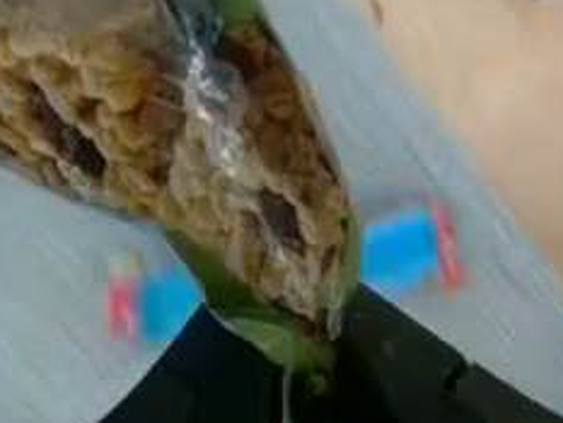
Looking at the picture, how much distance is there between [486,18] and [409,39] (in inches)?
1.08

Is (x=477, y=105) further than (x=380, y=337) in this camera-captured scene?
Yes

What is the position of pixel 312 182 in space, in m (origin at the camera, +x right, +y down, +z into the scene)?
(0.003, -0.003, 0.078)

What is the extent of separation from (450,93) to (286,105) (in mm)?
217

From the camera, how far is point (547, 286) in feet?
1.039

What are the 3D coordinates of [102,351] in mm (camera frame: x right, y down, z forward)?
(-72, 56, 313)

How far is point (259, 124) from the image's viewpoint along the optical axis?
3.04 inches

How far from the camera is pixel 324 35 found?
0.273m

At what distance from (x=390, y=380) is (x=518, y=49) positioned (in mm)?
231

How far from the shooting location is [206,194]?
3.03 inches

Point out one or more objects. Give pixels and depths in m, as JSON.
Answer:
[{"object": "wrapper", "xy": [300, 329], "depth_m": 0.081}, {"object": "granola bar", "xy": [88, 39], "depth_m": 0.072}]

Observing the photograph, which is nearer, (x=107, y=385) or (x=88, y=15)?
(x=88, y=15)

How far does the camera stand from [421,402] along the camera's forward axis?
6.9 cm

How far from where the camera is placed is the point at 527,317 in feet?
1.053

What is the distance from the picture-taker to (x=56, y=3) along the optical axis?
0.073m

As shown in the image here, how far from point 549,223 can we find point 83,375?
0.192 metres

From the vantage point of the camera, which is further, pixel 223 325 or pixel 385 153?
pixel 385 153

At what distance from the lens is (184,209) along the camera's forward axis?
0.254ft
